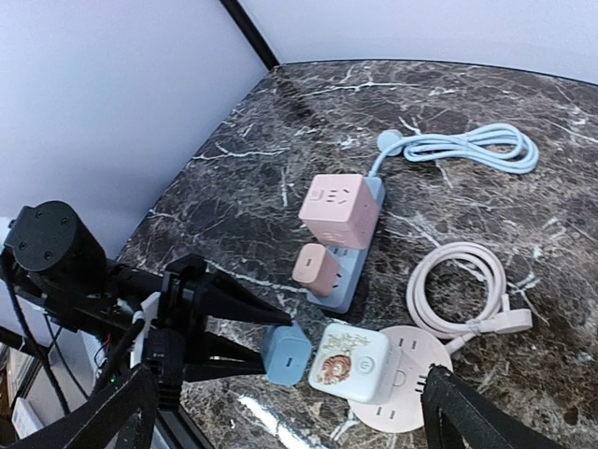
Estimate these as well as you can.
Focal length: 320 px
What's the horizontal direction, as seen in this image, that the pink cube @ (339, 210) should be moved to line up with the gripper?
left
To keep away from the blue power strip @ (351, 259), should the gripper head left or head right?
left
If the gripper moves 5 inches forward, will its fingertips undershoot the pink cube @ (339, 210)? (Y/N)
Y
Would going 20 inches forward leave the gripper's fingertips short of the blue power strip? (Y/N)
N
